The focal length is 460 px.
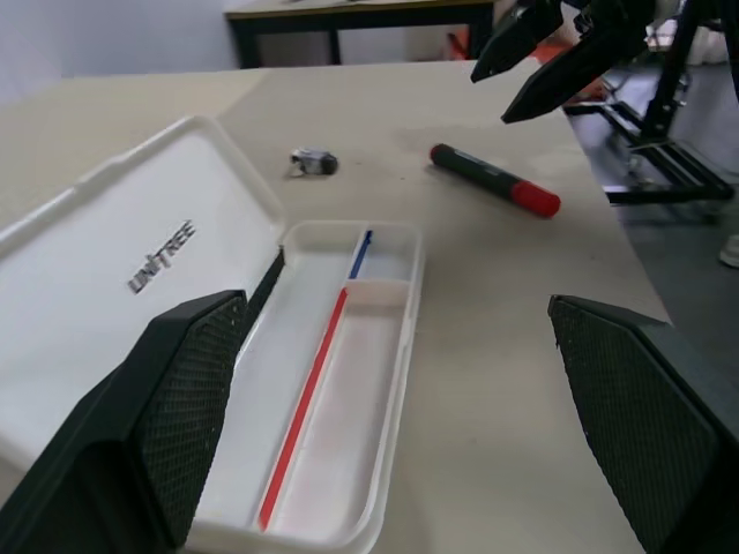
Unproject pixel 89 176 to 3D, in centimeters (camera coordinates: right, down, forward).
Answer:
(-11.7, -4.3, 19.0)

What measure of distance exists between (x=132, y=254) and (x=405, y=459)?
146mm

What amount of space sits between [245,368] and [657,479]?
0.610 ft

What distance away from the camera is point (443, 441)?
0.606 ft

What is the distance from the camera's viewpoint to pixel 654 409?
0.219 ft

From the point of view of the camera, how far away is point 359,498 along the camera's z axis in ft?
0.546

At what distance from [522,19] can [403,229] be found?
0.146 m

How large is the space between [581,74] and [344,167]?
198mm

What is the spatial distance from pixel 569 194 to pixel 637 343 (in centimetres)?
30.2

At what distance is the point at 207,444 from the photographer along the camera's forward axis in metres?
0.078

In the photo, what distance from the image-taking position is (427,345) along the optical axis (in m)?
0.229

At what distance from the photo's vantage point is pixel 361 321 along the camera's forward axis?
0.789 feet

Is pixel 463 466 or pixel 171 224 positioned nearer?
pixel 463 466

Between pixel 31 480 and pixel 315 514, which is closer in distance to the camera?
pixel 31 480

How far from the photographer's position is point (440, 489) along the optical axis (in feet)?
0.553

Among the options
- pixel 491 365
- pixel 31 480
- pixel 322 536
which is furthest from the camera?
pixel 491 365

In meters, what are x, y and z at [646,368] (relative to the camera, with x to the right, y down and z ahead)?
(0.042, 0.014, 0.069)

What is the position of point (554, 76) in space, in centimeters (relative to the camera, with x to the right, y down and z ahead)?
(11.1, -12.0, 27.0)

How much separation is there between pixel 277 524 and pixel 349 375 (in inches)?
2.78

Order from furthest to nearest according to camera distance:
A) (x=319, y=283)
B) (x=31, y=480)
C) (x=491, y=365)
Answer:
1. (x=319, y=283)
2. (x=491, y=365)
3. (x=31, y=480)

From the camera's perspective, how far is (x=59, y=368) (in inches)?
6.16

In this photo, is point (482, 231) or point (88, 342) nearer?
point (88, 342)

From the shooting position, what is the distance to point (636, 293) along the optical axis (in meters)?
0.251
